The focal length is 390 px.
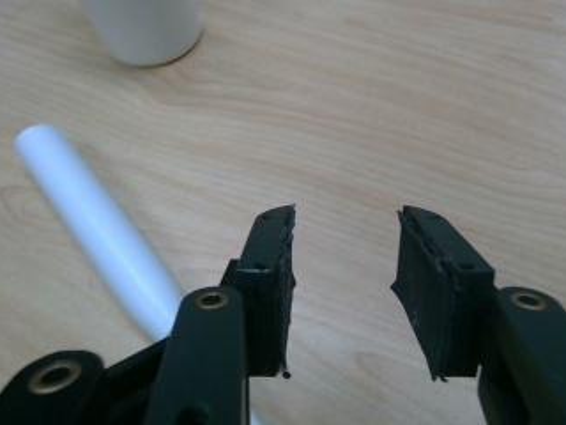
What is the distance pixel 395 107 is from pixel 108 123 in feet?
0.59

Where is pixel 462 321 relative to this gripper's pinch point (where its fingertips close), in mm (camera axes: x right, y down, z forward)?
(16, 14, -41)

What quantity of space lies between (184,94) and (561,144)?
9.16 inches

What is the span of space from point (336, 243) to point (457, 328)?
118mm

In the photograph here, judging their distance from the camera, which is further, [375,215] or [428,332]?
[375,215]

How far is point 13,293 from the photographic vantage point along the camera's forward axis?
194 millimetres

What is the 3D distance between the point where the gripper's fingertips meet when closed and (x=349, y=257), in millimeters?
76

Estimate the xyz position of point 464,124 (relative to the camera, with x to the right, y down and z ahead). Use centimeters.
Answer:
(10.8, -5.2, 22.1)

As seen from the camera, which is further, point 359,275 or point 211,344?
point 359,275

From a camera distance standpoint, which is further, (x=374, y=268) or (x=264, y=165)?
(x=264, y=165)

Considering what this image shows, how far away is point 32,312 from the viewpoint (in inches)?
7.36

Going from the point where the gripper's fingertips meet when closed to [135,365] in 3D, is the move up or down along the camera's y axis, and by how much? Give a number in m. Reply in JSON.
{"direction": "down", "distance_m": 0.019}

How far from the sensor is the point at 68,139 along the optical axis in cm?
24.8

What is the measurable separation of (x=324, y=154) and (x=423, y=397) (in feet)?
0.43

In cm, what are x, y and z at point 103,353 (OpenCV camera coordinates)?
(-7.7, 6.1, 17.3)

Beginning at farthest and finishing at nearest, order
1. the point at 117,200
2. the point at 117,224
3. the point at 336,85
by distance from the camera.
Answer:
the point at 336,85 → the point at 117,200 → the point at 117,224

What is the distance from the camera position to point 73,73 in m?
0.28

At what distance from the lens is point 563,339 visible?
56 millimetres

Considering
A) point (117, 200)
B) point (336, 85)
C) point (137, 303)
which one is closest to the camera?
point (137, 303)

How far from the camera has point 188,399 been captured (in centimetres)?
5.1

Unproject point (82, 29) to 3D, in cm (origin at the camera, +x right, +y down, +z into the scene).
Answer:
(-15.7, -14.4, 31.5)

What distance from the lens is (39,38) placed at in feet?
1.03

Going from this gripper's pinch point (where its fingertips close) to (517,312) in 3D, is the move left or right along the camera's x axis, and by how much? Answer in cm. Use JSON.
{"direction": "right", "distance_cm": 2.2}

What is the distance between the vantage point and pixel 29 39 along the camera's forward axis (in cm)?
31.3

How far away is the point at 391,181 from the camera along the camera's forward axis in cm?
20.5

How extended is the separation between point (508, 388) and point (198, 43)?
0.29 meters

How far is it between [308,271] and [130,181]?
4.56 inches
